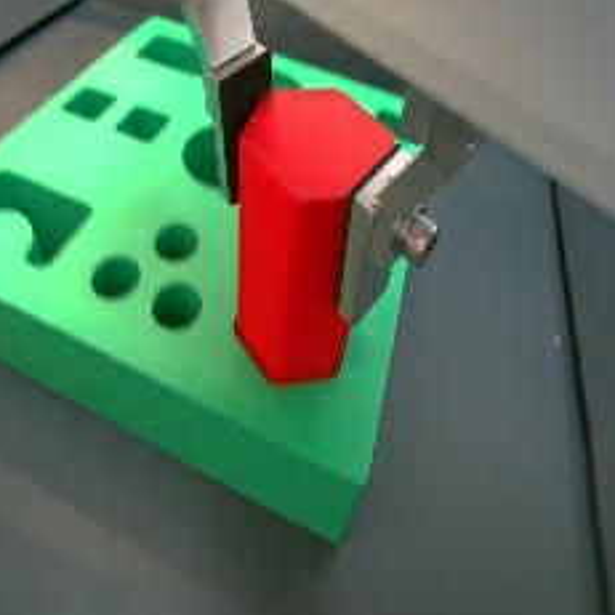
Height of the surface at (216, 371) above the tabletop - 0.05 meters
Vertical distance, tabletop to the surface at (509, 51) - 0.17 meters
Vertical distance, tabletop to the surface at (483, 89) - 0.16 meters
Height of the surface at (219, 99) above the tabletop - 0.13 meters
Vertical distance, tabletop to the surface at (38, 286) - 0.05 meters
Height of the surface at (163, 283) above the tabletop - 0.05 meters
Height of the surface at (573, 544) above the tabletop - 0.00 meters
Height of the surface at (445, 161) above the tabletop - 0.14 meters
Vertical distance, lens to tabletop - 0.19 meters
